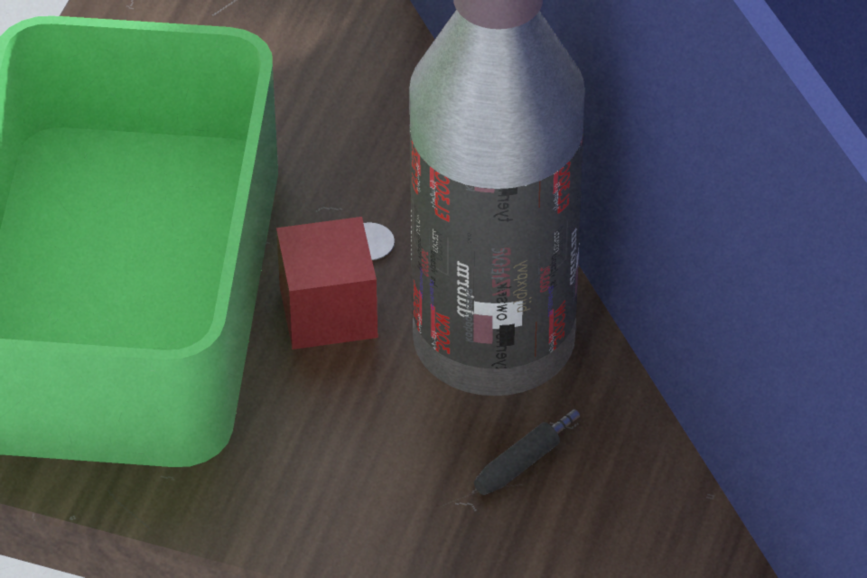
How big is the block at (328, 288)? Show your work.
Physical span: about 4.5 cm
Endpoints: (319, 222), (336, 342)
Apparent span = sqrt((336 - 319)^2 + (342 - 222)^2) = 121 px
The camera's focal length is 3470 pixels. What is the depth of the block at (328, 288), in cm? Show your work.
Distance from the camera = focal length * physical span / apparent span = 3470 * 4.5 / 121 = 129.0 cm
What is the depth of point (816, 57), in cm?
138.0
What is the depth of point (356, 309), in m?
1.271
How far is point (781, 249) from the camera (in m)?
1.111
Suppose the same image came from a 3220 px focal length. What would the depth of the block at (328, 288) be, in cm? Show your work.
Distance from the camera = focal length * physical span / apparent span = 3220 * 4.5 / 121 = 119.8 cm
